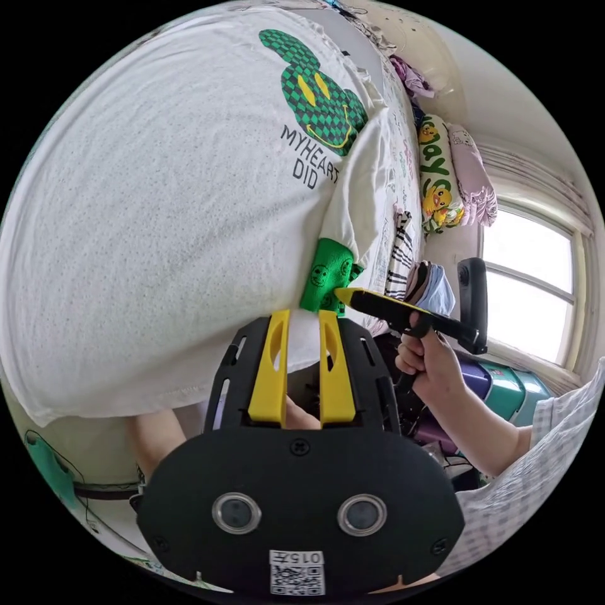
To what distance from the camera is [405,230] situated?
1.490 feet

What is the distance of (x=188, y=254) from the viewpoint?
0.096 m

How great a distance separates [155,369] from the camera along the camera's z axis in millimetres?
90

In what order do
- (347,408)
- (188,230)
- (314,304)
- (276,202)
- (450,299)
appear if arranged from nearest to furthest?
(347,408) < (188,230) < (276,202) < (314,304) < (450,299)

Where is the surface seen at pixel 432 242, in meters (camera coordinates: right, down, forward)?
(1.108, -0.564, 1.237)

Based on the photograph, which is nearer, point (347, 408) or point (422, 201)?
point (347, 408)

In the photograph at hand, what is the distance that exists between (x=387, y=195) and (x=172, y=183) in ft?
1.544

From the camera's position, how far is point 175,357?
0.333 feet

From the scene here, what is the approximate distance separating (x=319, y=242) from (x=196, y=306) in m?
0.141

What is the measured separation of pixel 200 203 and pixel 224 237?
3.0 cm

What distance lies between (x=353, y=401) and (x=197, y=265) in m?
0.119

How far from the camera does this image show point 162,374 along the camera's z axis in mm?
95

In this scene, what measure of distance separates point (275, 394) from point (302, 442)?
1.00 inches

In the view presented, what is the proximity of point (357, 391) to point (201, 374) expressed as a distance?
4.67 inches

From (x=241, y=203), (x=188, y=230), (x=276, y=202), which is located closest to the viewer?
(x=188, y=230)

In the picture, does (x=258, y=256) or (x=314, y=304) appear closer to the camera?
(x=258, y=256)

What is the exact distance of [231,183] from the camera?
10.3 cm

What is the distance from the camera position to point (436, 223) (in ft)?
3.165

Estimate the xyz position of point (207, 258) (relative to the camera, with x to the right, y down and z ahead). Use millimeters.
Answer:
(-66, -34, 107)

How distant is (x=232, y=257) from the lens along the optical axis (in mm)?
122

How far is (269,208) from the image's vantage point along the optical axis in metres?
0.134

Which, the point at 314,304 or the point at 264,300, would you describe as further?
the point at 314,304

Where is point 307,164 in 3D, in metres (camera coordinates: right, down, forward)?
(0.004, -0.151, 0.150)
